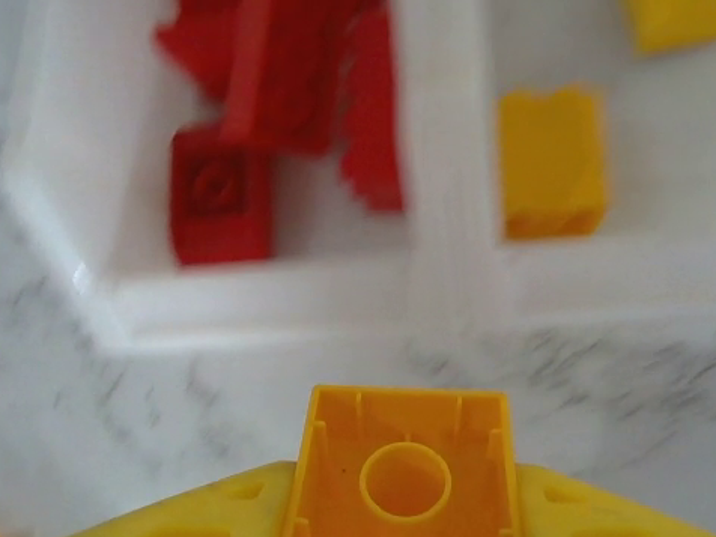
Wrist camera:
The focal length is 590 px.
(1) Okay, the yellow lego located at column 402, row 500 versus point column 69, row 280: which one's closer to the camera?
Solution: the yellow lego located at column 402, row 500
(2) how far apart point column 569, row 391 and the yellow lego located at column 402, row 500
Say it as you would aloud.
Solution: twelve centimetres
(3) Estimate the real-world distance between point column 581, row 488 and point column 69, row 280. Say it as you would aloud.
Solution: sixteen centimetres
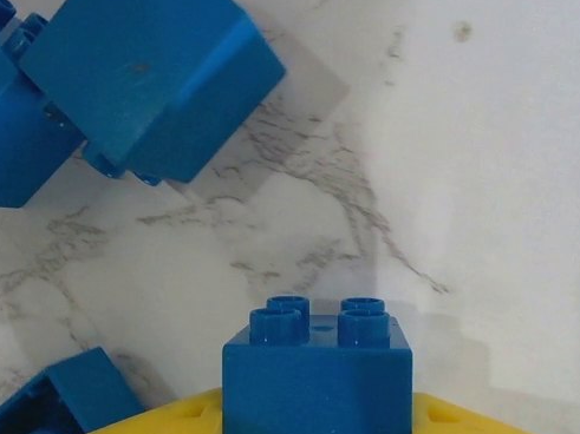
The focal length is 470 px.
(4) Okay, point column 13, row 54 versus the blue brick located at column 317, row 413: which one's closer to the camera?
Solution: the blue brick located at column 317, row 413
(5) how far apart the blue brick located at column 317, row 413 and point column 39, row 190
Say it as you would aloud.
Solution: ten centimetres
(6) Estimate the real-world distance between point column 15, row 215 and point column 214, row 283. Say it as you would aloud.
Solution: six centimetres
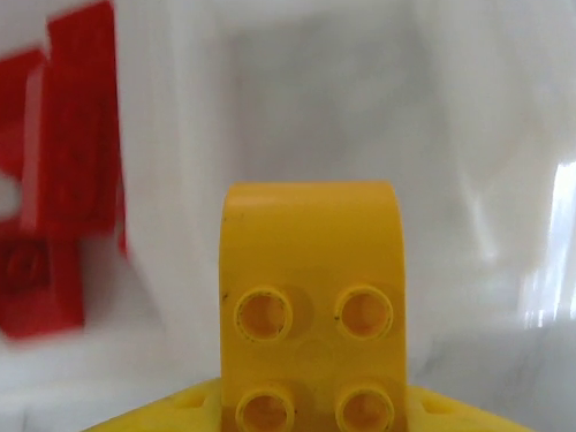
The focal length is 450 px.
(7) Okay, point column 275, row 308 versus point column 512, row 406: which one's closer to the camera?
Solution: point column 275, row 308
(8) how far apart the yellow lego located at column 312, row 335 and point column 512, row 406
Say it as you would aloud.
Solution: fourteen centimetres
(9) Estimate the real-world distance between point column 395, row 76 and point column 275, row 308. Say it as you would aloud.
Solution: seventeen centimetres
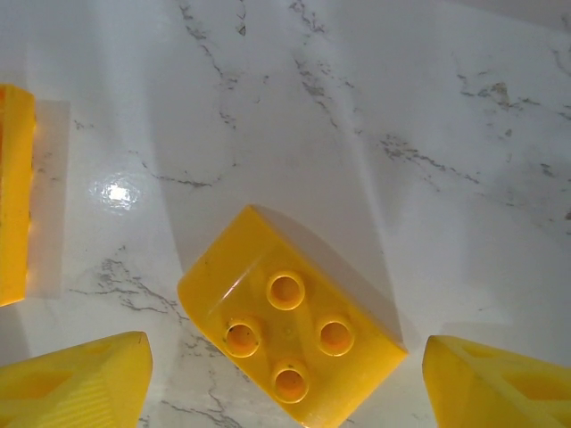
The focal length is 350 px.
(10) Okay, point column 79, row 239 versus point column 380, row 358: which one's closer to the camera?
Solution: point column 380, row 358
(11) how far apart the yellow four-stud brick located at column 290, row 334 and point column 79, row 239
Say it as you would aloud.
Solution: seven centimetres
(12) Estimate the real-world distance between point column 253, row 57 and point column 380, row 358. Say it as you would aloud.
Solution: nine centimetres
